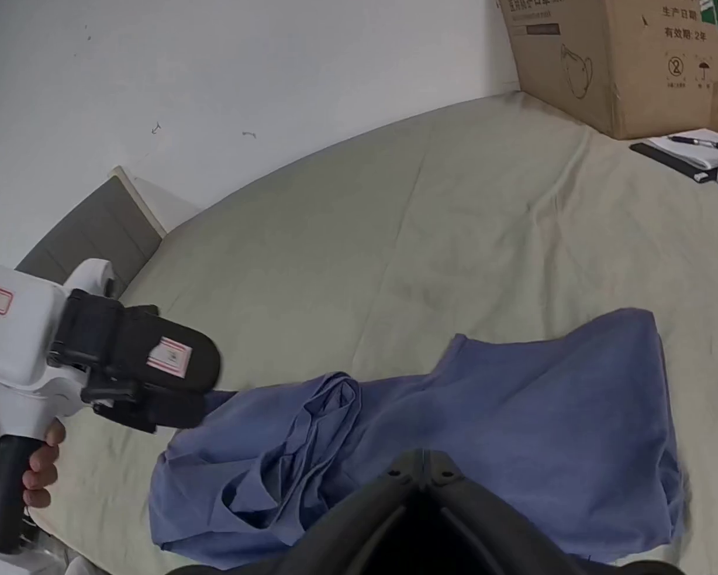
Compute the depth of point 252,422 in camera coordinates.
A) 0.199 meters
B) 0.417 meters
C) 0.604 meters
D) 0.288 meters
D)
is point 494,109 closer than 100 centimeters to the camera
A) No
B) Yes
B)
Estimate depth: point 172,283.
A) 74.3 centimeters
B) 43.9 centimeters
A)
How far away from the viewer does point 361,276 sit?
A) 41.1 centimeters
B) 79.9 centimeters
A)
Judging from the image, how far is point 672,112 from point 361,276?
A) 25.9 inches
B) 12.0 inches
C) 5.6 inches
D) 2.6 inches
A)
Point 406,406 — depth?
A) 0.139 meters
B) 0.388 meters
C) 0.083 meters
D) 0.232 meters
D)
